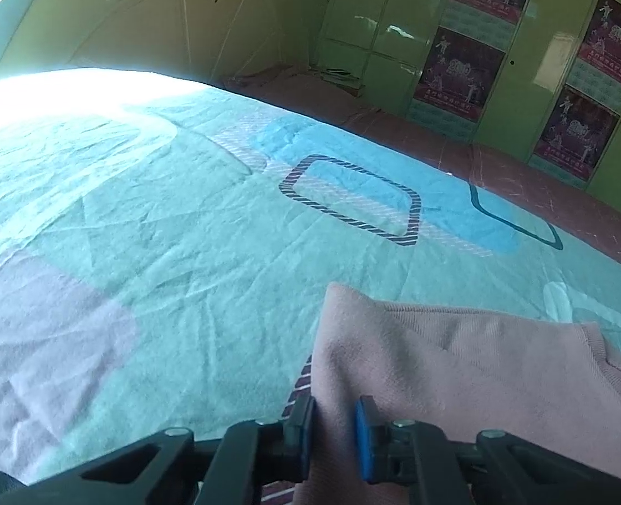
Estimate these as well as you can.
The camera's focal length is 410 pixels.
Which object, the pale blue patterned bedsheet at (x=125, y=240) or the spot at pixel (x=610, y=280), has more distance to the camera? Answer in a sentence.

Of the pale blue patterned bedsheet at (x=125, y=240) and the spot at pixel (x=610, y=280), the one sitting further away is the spot at pixel (x=610, y=280).

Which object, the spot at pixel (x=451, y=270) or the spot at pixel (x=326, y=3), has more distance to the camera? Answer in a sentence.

Of the spot at pixel (x=451, y=270) and the spot at pixel (x=326, y=3), the one sitting further away is the spot at pixel (x=326, y=3).

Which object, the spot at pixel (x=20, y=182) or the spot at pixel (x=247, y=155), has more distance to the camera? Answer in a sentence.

Of the spot at pixel (x=20, y=182) and the spot at pixel (x=247, y=155), the one sitting further away is the spot at pixel (x=247, y=155).

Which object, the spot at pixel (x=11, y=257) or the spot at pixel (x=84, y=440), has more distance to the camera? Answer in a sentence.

Of the spot at pixel (x=11, y=257) and the spot at pixel (x=84, y=440), the one sitting further away is the spot at pixel (x=11, y=257).

